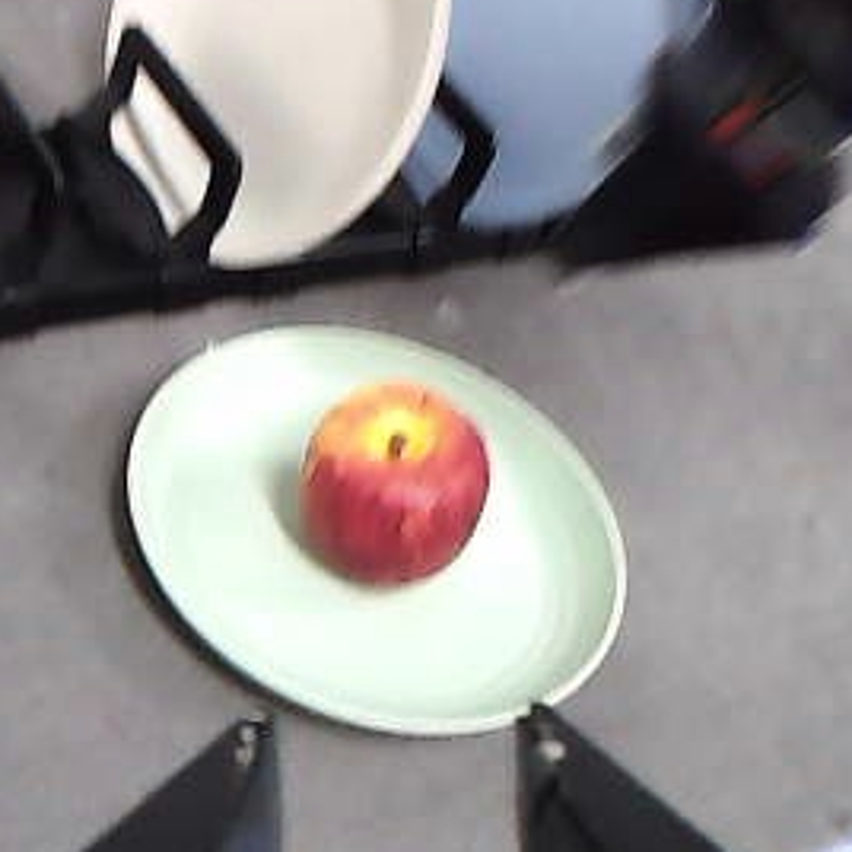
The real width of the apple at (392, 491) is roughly 7 centimetres.
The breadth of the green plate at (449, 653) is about 20 centimetres.
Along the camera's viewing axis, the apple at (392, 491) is 51 centimetres out.
